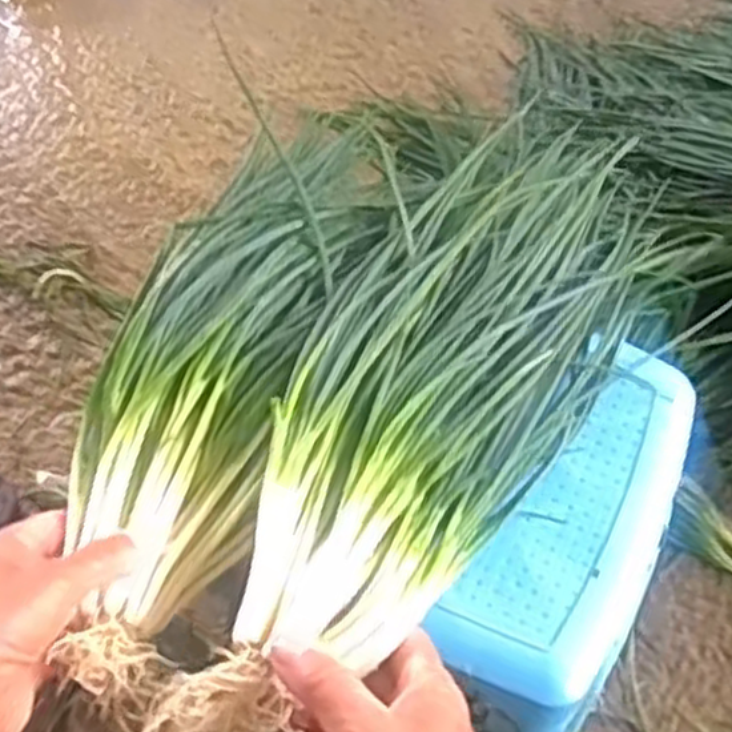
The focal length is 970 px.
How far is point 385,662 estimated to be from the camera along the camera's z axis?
17.12 inches

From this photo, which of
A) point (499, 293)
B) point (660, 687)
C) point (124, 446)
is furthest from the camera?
point (660, 687)

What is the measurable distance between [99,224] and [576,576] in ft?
1.900

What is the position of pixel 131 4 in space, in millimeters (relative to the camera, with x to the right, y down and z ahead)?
(-260, -400, 1041)

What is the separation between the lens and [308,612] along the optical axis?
43.2 cm

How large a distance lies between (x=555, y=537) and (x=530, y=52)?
0.687 m

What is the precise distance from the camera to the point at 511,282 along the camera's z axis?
0.542m

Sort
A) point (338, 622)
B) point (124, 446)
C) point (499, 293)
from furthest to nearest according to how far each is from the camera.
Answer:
point (499, 293)
point (124, 446)
point (338, 622)

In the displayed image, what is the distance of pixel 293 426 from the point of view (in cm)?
46.6

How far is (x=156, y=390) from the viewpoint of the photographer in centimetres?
48.4

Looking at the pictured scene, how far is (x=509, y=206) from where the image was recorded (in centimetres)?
57.7

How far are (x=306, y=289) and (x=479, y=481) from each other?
14.3 centimetres

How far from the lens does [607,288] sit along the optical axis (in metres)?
0.563

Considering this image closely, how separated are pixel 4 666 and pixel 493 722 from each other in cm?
24.3

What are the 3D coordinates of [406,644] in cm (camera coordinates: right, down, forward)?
(1.7, 12.2, 43.4)

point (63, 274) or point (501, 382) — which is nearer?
point (501, 382)

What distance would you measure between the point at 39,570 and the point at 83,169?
0.594 m

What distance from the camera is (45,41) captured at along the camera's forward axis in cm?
100.2

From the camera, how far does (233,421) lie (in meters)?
0.490

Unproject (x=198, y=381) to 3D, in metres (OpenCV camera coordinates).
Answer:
(-0.085, 0.008, 0.490)

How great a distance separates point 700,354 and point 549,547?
1.175ft

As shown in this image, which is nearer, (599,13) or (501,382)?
(501,382)

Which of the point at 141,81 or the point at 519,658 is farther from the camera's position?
the point at 141,81
